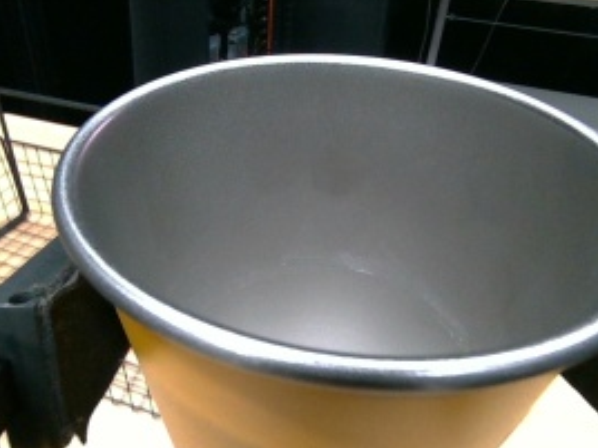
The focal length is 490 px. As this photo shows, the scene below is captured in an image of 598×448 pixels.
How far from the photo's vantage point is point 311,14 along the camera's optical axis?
1.801 m

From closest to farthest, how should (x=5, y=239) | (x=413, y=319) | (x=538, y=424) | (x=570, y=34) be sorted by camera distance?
(x=413, y=319), (x=538, y=424), (x=5, y=239), (x=570, y=34)

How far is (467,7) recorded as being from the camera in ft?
5.699

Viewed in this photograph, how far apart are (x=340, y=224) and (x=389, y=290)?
2.1 cm

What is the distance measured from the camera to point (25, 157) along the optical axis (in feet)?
1.707

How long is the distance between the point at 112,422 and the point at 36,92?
4.480 ft

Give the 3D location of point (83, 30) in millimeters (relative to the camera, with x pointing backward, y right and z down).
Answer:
(-1447, -655, -590)

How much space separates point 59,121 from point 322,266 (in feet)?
5.201

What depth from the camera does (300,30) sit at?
186.1cm

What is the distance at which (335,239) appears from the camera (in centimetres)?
13.0

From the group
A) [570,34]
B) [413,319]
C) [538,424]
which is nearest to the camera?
[413,319]

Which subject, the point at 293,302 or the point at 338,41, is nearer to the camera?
the point at 293,302

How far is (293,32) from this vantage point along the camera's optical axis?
1.889 metres

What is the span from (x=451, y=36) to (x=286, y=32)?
2.068 feet

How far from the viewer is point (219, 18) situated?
172.9 centimetres

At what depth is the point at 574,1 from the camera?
114.6cm

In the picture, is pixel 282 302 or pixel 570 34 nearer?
pixel 282 302

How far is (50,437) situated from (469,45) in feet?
6.516

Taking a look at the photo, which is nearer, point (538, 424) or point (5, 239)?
point (538, 424)

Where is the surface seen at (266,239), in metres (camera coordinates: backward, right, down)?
(-0.124, -0.008, 0.004)

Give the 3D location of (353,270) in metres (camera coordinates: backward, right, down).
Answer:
(-0.130, 0.014, 0.012)

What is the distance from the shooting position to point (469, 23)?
5.766ft

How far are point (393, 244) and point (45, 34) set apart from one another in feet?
4.975
